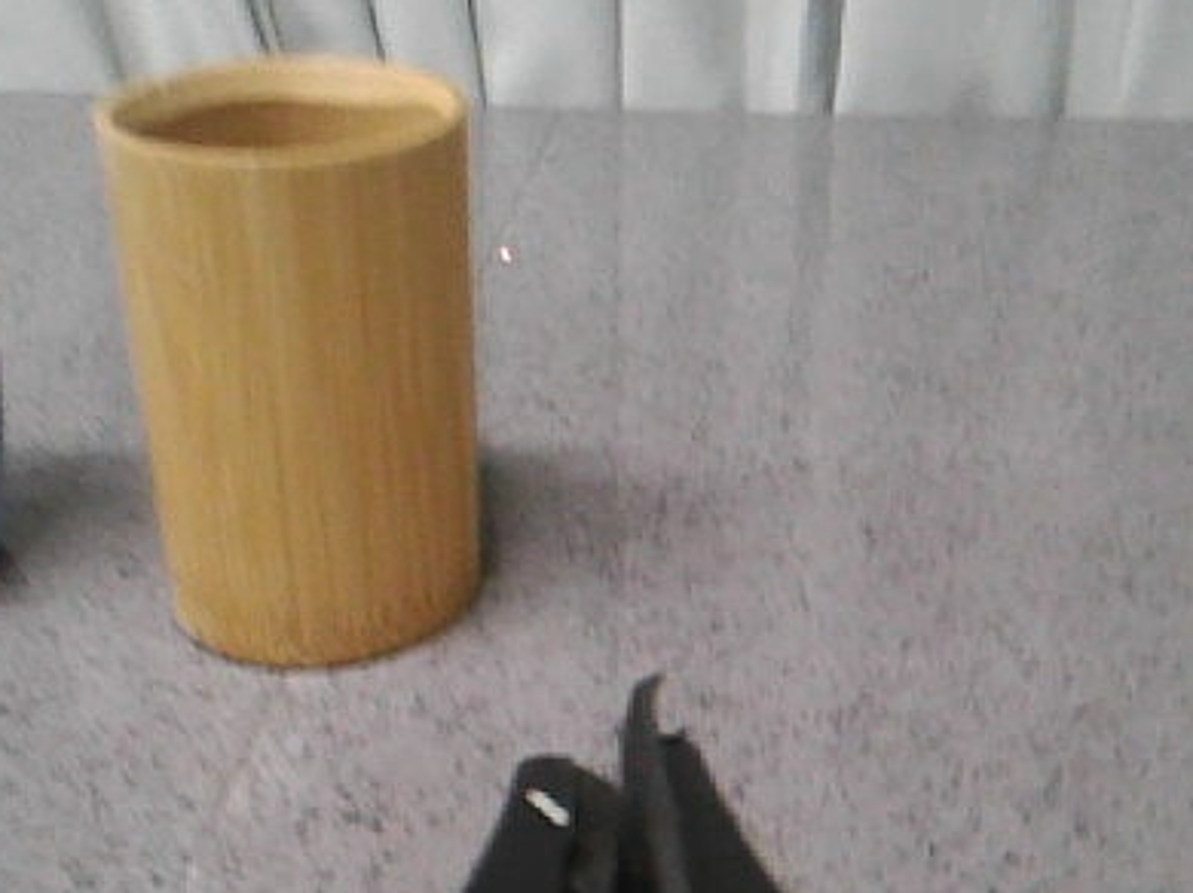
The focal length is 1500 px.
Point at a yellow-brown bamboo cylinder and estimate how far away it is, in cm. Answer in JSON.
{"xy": [292, 191], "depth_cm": 30.6}
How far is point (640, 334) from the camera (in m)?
0.53
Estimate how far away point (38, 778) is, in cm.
33.3
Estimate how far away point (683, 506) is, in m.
0.43
